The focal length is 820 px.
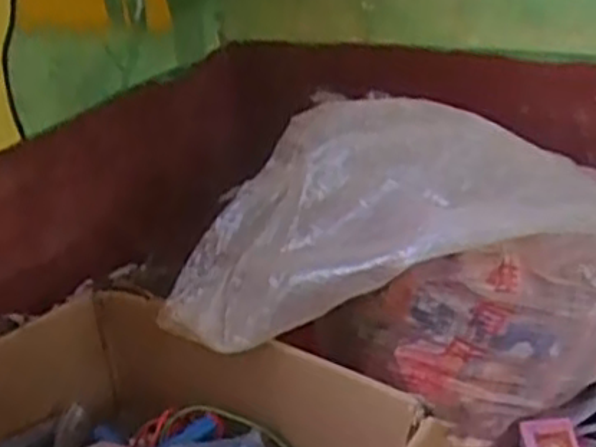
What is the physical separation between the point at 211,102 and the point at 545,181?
752 mm

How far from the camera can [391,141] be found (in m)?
0.995

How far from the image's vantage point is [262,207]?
1.016 metres

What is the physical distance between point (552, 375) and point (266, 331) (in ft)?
1.158

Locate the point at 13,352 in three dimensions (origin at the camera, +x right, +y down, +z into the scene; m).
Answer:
(-0.382, 0.174, 1.120)

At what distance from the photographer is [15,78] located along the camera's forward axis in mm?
1151

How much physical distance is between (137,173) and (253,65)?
1.059 feet

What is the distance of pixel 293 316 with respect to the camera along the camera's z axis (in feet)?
3.103

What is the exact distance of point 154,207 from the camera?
4.675 ft

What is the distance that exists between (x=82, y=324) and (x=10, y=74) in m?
0.359

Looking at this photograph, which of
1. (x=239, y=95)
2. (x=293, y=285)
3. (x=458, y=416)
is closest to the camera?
(x=293, y=285)

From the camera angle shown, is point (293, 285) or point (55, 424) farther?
point (55, 424)

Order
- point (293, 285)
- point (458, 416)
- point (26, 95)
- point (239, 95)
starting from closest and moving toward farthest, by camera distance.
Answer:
point (293, 285), point (458, 416), point (26, 95), point (239, 95)

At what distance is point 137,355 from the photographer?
1.182 meters

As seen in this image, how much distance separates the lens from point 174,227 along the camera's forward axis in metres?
1.474

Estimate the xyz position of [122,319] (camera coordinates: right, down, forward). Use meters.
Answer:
(-0.245, 0.135, 1.161)

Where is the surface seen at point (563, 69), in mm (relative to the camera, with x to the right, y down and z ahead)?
(398, -230, 1221)

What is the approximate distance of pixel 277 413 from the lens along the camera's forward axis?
104.7 centimetres

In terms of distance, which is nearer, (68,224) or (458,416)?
(458,416)

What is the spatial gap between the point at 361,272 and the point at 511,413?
314mm

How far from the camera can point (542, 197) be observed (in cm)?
91.1

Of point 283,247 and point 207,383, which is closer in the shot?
point 283,247

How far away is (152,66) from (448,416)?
0.793 m
